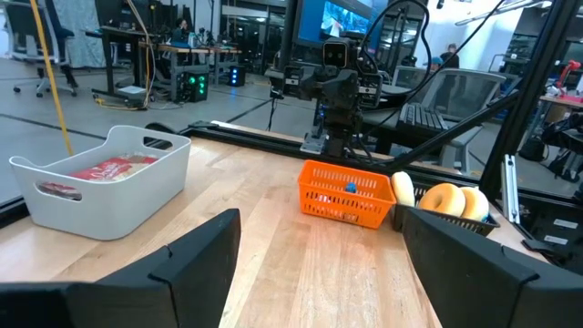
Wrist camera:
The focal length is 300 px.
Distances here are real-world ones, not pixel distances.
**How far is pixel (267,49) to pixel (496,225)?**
roughly 5.03 meters

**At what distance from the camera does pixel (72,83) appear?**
roughly 4.21 meters

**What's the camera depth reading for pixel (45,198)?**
roughly 0.33 meters

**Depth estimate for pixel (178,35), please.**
roughly 4.38 meters

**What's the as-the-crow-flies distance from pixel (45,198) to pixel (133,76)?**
roughly 4.75 meters

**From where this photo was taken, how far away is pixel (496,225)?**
roughly 0.43 meters

